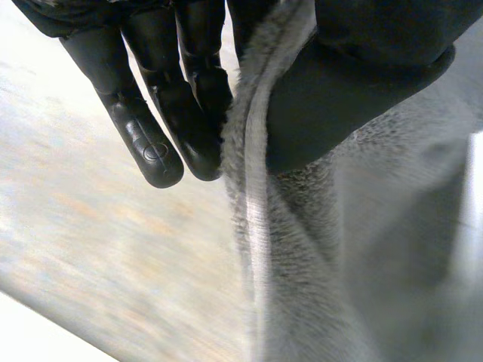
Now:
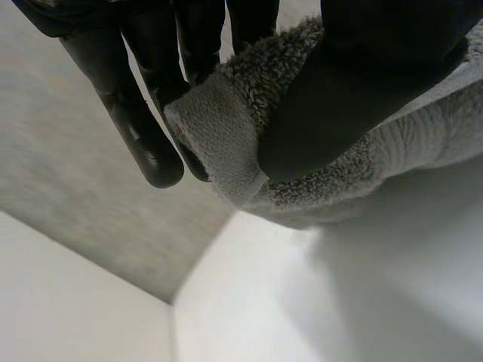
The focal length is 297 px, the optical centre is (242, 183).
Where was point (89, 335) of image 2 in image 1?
out of view
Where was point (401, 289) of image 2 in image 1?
out of view
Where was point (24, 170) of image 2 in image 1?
[135, 315]
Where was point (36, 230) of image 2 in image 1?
out of view
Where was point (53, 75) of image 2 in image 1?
[153, 220]
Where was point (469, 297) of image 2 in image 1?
out of view
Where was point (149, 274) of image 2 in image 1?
out of view
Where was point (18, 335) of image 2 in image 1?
out of view
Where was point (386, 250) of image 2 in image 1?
out of view
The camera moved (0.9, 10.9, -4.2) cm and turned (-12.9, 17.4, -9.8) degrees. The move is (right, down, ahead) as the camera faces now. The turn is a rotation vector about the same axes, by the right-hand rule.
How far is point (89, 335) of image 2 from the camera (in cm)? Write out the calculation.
Match in image 1: out of view, so can't triangulate
Depth: about 43.9 cm
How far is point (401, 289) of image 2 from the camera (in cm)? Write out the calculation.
Match in image 1: out of view, so can't triangulate
Depth: about 24.5 cm
